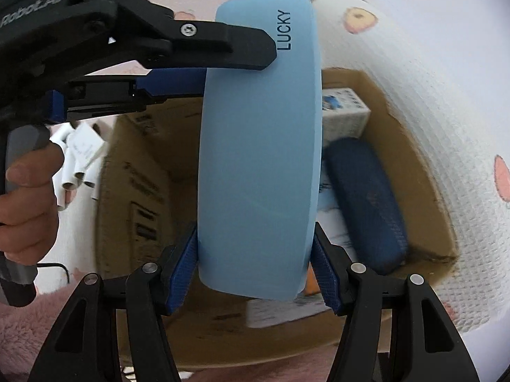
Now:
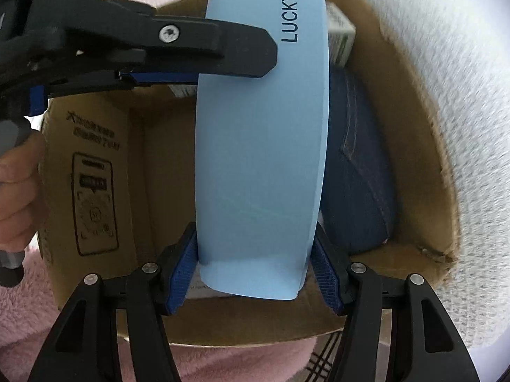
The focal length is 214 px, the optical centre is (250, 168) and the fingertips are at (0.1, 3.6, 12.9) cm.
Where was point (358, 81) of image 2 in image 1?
[370, 147]
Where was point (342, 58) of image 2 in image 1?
[359, 131]
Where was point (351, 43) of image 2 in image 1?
[366, 120]
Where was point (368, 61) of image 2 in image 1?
[378, 131]
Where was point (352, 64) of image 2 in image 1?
[366, 135]
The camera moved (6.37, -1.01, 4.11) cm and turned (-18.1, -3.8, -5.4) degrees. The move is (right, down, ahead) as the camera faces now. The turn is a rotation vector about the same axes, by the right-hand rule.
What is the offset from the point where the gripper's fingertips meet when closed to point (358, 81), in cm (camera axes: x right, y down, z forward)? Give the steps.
Same point in image 1: (370, 147)
Lens distortion: too large to triangulate
Depth ≈ 14.7 cm
Right of the camera ≈ 8.7 cm
Down from the camera ≈ -7.0 cm
Offset = (right, down, depth) - fingertips = (8.7, -7.0, 14.7) - (0.1, 3.6, 12.9) = (8.6, -10.6, 1.8) cm
Between the fingers? no
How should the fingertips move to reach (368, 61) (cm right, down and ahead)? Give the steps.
Same point in image 1: (378, 131)
Lens distortion: large, but it has little effect on this depth
Without the rotation = (378, 131) rotated by (18.1, 3.8, 5.4) degrees = (420, 67)
Shift in x = 420 - 368 = 52 px
Pixels from centre = 420 - 250 = 170 px
Depth = (focal length × move right - pixels from centre × move ahead) / shift = (214 × 6.37 - 170 × 4.11) / 52 = (1363.18 - 698.7) / 52 = 664.48 / 52 = 12.8 cm
Right of the camera ≈ 8.9 cm
Down from the camera ≈ -8.1 cm
Offset = (right, down, depth) - fingertips = (8.9, -8.1, 12.8) - (0.1, 3.6, 12.9) = (8.8, -11.7, -0.1) cm
Between the fingers? no
